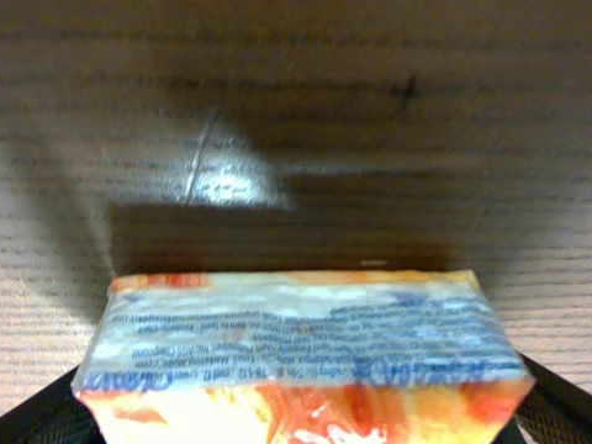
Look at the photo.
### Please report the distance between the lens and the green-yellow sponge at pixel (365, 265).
I'd need a view that shows the green-yellow sponge, and this one doesn't.

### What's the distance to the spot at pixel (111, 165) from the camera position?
2.7 inches

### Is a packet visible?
yep

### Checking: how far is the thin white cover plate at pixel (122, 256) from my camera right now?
I don't see the thin white cover plate anywhere in the frame.

